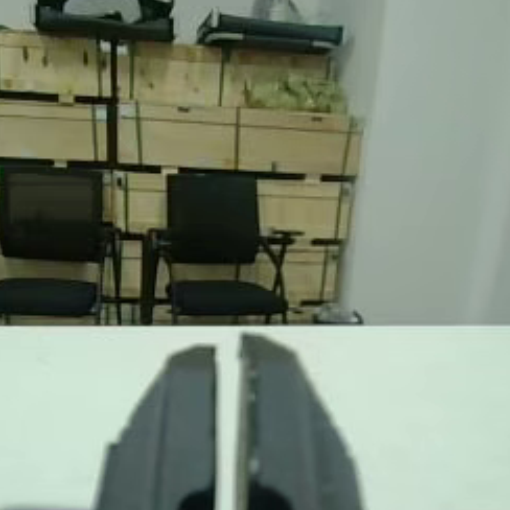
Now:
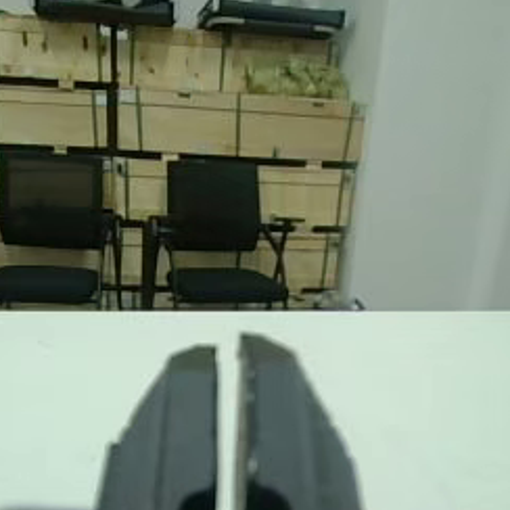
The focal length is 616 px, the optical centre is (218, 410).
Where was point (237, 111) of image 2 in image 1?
[236, 126]
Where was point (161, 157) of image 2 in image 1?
[161, 171]
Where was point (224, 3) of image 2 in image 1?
[223, 19]
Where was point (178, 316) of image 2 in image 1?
[177, 329]
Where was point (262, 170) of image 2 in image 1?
[261, 183]
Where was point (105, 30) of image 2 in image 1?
[105, 45]
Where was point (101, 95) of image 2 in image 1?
[101, 109]
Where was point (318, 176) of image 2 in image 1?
[317, 190]
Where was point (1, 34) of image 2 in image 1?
[1, 49]
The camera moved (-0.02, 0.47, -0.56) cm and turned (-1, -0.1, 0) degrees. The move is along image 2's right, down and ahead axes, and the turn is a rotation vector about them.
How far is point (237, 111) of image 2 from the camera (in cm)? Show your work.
Same point in image 1: (236, 126)
Lens distortion: small
With the camera's turn undone = (236, 126) rotated by (1, 0.1, 0) degrees = (237, 113)
Shift in y = 113 - 111 = 2 px, too small to triangulate
Depth ≈ 263.5 cm
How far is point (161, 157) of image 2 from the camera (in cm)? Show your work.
Same point in image 1: (161, 171)
Lens distortion: small
With the camera's turn undone = (161, 171) rotated by (1, 0.1, 0) degrees = (162, 159)
Shift in y = 159 - 157 = 2 px, too small to triangulate
Depth ≈ 265.0 cm
